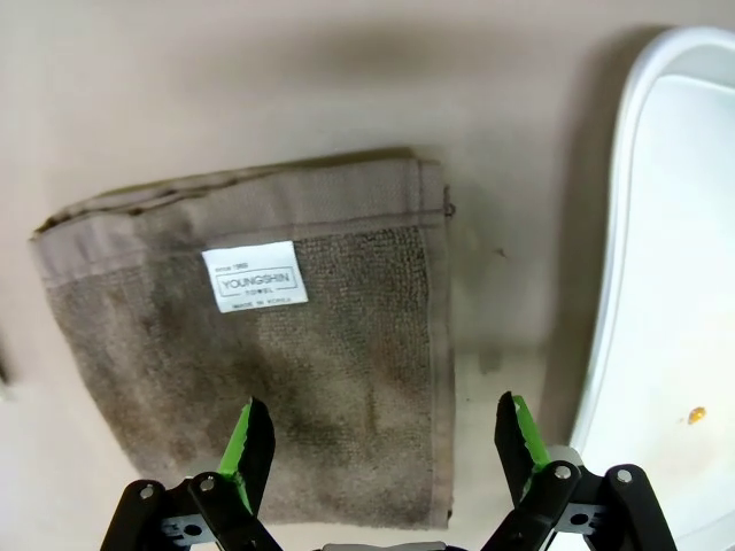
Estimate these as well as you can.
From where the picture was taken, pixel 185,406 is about 15.6cm away.
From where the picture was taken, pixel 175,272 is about 13.1cm away.
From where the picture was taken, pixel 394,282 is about 13.2cm away.
